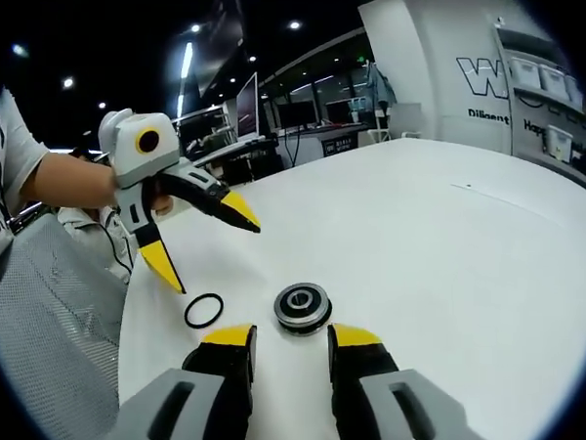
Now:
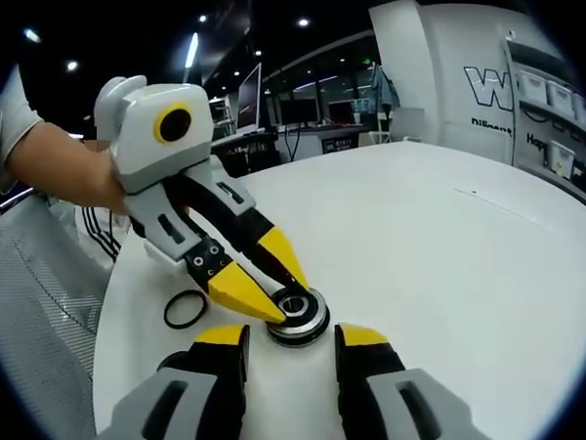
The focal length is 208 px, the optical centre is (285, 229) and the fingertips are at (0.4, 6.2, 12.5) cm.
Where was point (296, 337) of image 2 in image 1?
[301, 326]
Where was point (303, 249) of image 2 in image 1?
[306, 250]
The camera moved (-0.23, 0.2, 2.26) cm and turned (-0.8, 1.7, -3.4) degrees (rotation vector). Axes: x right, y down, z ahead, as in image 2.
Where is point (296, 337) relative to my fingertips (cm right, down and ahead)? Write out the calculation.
Match in image 1: (301, 326)
Lens distortion: small
With the camera's turn undone = (301, 326) rotated by (0.8, -1.7, 3.4) degrees = (289, 323)
Disparity in y = 323 - 337 = -14 px
Pixels from centre = 323 - 229 = 94 px
Depth = (focal length * move down - pixels from centre * move ahead) / disparity = (208 * 0.2 - 94 * 2.26) / (-14) = (41.6 - 212.44) / (-14) = -170.84 / (-14) = 12.2 cm
Right of the camera: about 0.7 cm
Down from the camera: about 7.0 cm
From the fingertips = (right, down, depth) - fingertips = (0.7, 7.0, 12.2) - (0.4, 6.2, 12.5) = (0.3, 0.8, -0.3) cm
Is that point where the fingertips would close? yes
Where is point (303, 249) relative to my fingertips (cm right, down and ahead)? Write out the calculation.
Match in image 1: (306, 250)
Lens distortion: small
With the camera's turn undone = (306, 250) rotated by (0.8, -1.7, 3.4) degrees = (299, 248)
Disparity in x = 299 - 303 = -4 px, too small to triangulate
Estimated depth: about 21.1 cm
Right of the camera = (x - centre x) * depth / focal length = (303 - 285) * 21.1 / 208 = 1.8 cm
Down from the camera = (y - centre y) * depth / focal length = (249 - 229) * 21.1 / 208 = 2.0 cm
From the fingertips = (right, down, depth) - fingertips = (1.8, 2.0, 21.1) - (0.4, 6.2, 12.5) = (1.4, -4.2, 8.6) cm
Is that point where the fingertips would close? no
